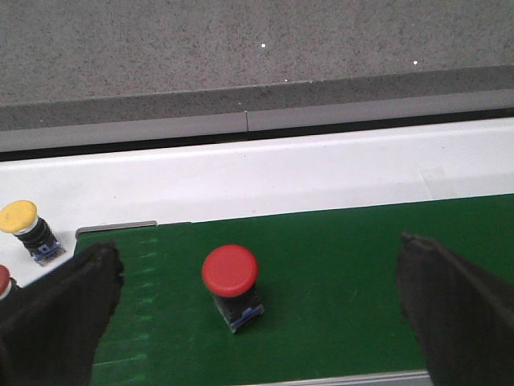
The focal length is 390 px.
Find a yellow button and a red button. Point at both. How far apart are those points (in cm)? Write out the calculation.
Yellow button: pixel (18, 215), depth ≈ 38.9 cm
Red button: pixel (230, 268), depth ≈ 27.6 cm
Difference across the image ≈ 21.7 cm
Depth difference = 38.9 − 27.6 = 11.3 cm
Straight-line distance = √(difference across the image² + depth difference²) = √(21.7² + 11.3²) = 24.5 cm
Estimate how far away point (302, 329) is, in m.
0.314
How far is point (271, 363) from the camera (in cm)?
29.9
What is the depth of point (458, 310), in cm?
7.7
